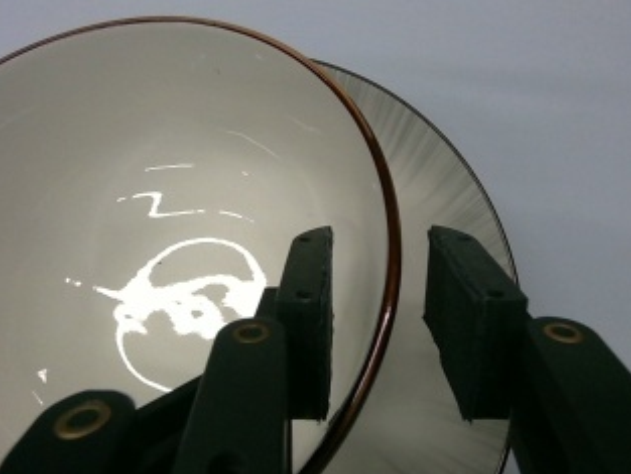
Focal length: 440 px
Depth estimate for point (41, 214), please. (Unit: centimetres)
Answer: 13 centimetres
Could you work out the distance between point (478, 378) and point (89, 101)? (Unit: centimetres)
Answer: 11 centimetres
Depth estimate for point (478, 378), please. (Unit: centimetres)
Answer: 7 centimetres
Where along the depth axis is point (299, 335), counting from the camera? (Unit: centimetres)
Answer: 7 centimetres
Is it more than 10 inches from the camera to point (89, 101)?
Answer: No
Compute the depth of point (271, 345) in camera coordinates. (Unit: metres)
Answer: 0.06 metres
